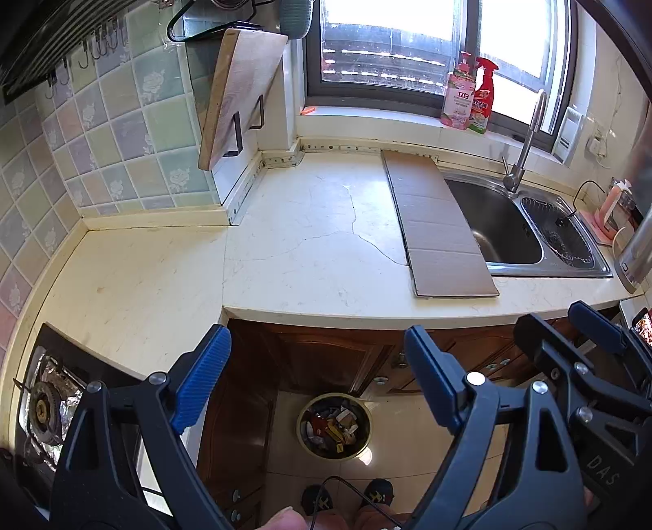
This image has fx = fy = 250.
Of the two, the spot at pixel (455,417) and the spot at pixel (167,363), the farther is the spot at pixel (167,363).
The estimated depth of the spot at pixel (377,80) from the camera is 76.2 centimetres.
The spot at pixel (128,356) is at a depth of 33.4 centimetres.
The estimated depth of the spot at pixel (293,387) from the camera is 86.8 centimetres.
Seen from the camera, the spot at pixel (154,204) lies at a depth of 50.6 centimetres.
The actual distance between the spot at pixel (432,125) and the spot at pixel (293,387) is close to 107.7 centimetres.
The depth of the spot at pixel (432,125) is 72.3 centimetres.
